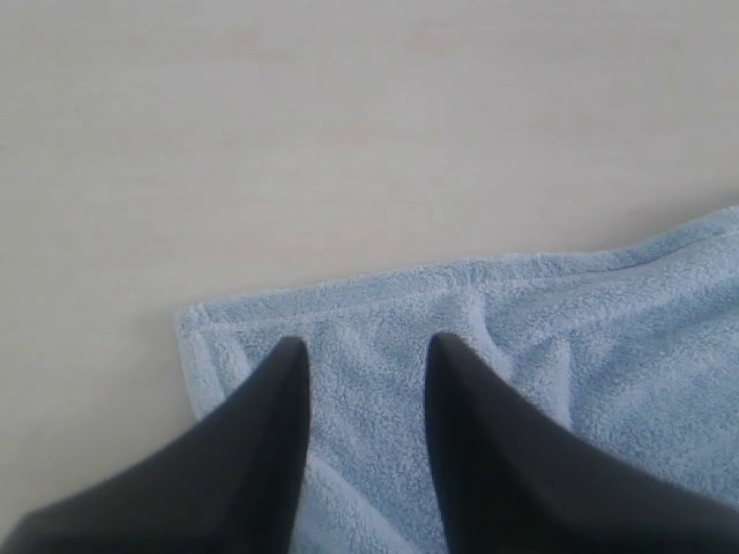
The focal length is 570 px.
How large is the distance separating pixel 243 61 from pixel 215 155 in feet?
0.38

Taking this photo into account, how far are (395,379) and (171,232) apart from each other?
0.660 ft

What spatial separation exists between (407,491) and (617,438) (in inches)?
4.99

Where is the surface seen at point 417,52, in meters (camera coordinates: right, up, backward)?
(0.047, 0.186, -0.534)

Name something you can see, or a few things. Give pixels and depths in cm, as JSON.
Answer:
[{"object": "table", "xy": [345, 140], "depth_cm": 47.5}, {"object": "towel", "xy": [602, 346], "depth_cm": 36.8}]

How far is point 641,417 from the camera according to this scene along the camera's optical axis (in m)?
0.34

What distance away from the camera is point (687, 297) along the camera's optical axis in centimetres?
38.0

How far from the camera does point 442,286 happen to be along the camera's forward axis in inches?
15.57

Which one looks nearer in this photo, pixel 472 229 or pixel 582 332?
pixel 582 332

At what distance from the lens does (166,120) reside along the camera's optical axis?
49.1 centimetres

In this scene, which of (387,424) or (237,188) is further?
(237,188)

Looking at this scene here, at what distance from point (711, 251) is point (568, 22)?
0.905ft

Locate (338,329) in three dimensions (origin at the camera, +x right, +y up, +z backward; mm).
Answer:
(-19, -52, -380)

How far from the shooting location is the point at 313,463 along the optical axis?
1.085 feet

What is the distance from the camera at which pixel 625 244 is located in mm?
412

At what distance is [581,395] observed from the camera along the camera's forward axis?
35.0 cm

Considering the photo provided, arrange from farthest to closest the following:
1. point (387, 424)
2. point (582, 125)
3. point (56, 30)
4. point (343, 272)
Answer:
point (56, 30), point (582, 125), point (343, 272), point (387, 424)

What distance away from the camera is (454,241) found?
1.367ft
